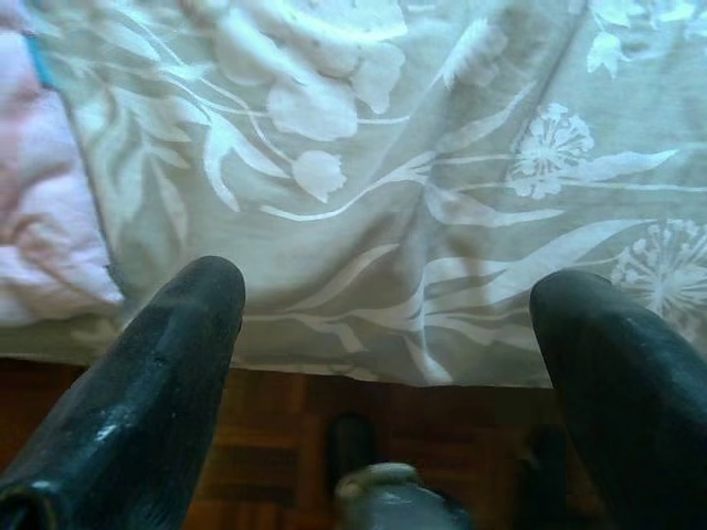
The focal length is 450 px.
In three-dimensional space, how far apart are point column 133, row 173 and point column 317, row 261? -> About 11.2 centimeters.
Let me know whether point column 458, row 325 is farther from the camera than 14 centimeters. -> yes
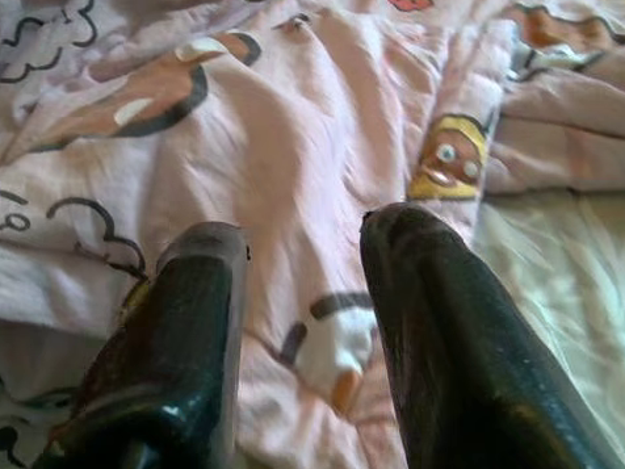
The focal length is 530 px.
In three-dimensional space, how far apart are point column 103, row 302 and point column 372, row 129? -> About 20.0 centimeters.
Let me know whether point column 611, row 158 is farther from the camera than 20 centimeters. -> yes
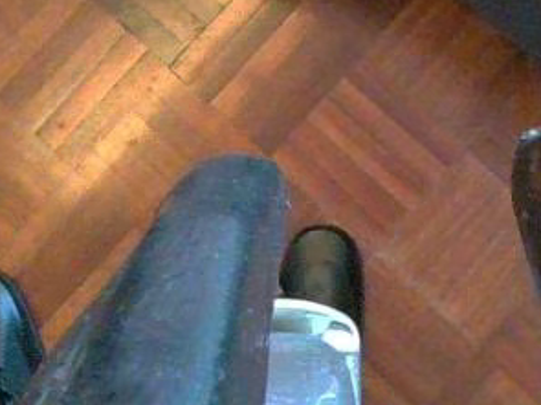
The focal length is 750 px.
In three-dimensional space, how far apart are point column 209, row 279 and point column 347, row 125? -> About 60.9 centimeters.
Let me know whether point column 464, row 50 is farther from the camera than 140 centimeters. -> no
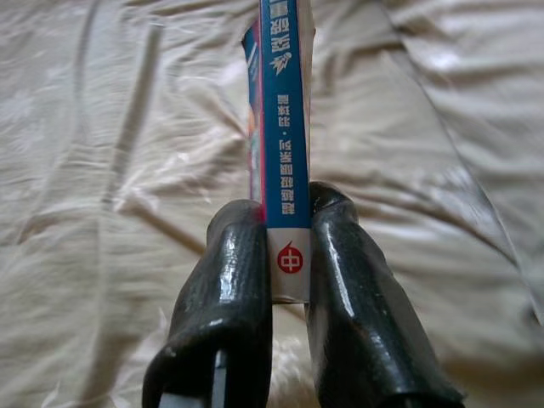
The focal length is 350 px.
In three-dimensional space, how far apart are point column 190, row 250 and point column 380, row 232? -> About 18.0 centimeters.
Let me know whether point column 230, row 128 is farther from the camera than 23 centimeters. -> yes
